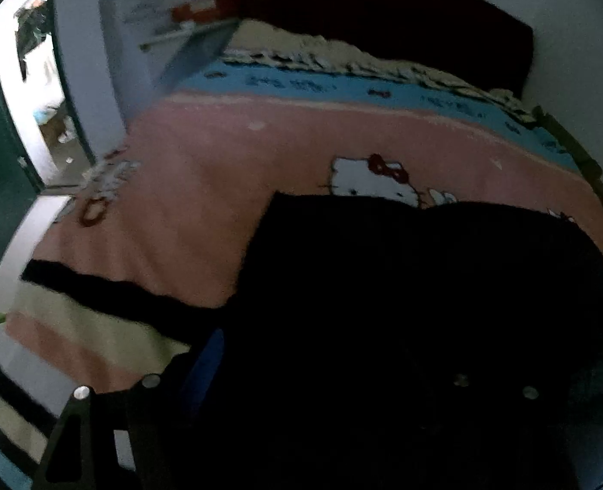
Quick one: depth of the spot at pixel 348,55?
Depth: 84.7 cm.
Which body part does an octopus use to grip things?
An octopus grips things with the suckers on its arms.
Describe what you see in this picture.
A dark piece of fabric lies on a bed covered with a pink, blue and striped Hello Kitty blanket in a dimly lit room, with an open doorway at the left.
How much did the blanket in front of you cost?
I can't tell what the blanket cost from the photo.
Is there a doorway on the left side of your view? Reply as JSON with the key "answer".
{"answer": "yes"}
